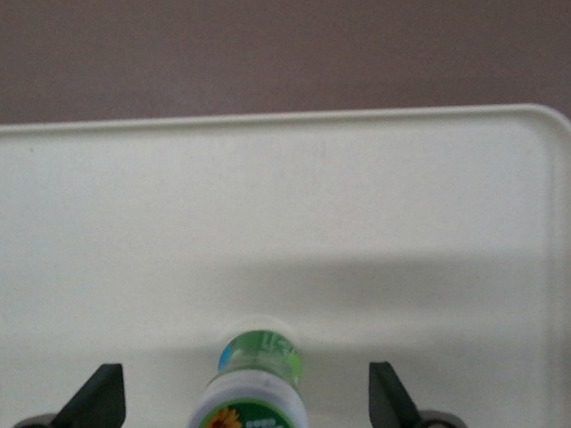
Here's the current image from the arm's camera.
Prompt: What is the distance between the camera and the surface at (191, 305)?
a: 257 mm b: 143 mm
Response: a: 257 mm

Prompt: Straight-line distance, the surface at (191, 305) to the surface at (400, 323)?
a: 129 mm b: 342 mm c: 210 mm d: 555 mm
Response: a: 129 mm

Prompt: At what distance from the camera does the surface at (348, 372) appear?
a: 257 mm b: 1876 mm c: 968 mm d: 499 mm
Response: a: 257 mm

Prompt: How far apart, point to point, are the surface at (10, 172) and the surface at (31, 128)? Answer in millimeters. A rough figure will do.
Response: 31 mm

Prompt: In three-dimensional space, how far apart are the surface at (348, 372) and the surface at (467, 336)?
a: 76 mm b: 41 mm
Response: a: 76 mm

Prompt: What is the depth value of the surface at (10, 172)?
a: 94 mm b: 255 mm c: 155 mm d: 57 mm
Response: b: 255 mm

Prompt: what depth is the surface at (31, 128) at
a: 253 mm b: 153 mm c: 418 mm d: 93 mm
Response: a: 253 mm

